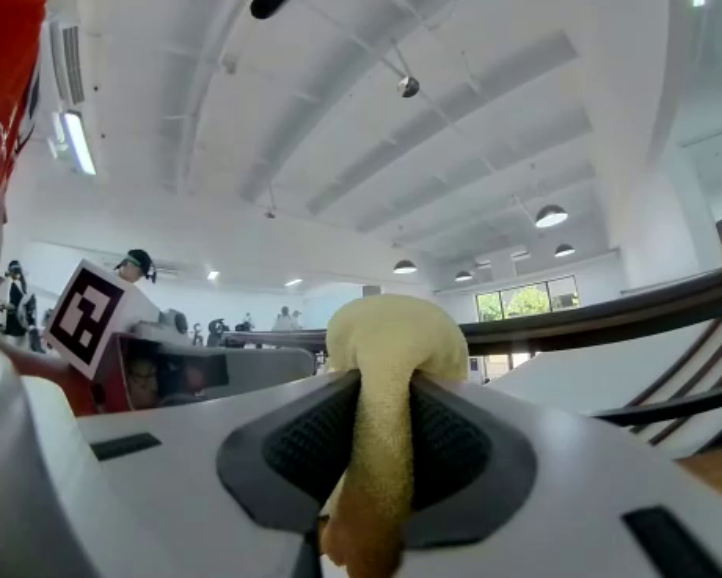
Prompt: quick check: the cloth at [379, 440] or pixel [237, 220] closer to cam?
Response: the cloth at [379, 440]

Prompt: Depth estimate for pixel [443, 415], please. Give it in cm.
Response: 8.0 cm

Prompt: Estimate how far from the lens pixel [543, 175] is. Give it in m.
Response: 3.546 m

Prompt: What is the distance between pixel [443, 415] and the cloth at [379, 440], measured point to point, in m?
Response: 0.037 m

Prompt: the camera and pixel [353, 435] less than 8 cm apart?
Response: no

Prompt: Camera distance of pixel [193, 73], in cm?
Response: 157.6 cm

